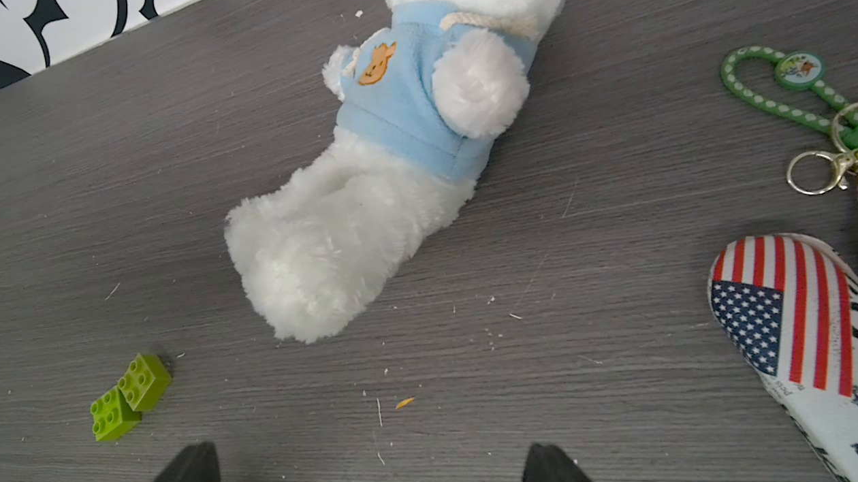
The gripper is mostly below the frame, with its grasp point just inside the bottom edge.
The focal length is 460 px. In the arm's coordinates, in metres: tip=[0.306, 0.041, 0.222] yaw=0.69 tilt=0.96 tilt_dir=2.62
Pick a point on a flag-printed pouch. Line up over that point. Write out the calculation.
Flag-printed pouch: at (853, 402)
Spot straight below the gripper: (540, 437)
Gap right in the picture ~ 0.137 m
Gap up in the picture ~ 0.017 m
Picture right, in the arm's axes = (cos(yaw), sin(yaw)) = (cos(0.69), sin(0.69)) = (0.771, 0.637)
Picture up, in the arm's axes = (-sin(yaw), cos(yaw)) = (-0.637, 0.771)
Move = gap right * picture right + gap up * picture up = 0.137 * (0.771, 0.637) + 0.017 * (-0.637, 0.771) = (0.095, 0.100) m
New position = tip + move = (0.306, 0.041) + (0.095, 0.100) = (0.401, 0.141) m
Length of the move = sqrt(0.095**2 + 0.100**2) = 0.138 m
Lined up before moving (within 0.02 m)? 0.138 >= 0.02, so no
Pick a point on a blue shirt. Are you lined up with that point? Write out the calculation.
Blue shirt: at (407, 126)
Spot straight below the gripper: (540, 437)
Gap right in the picture ~ -0.041 m
Gap up in the picture ~ 0.156 m
Picture right, in the arm's axes = (cos(yaw), sin(yaw)) = (cos(0.69), sin(0.69)) = (0.771, 0.637)
Picture up, in the arm's axes = (-sin(yaw), cos(yaw)) = (-0.637, 0.771)
Move = gap right * picture right + gap up * picture up = -0.041 * (0.771, 0.637) + 0.156 * (-0.637, 0.771) = (-0.131, 0.094) m
New position = tip + move = (0.306, 0.041) + (-0.131, 0.094) = (0.175, 0.135) m
Length of the move = sqrt((-0.131)**2 + 0.094**2) = 0.161 m
Lined up (within 0.02 m)? 0.161 >= 0.02, so no
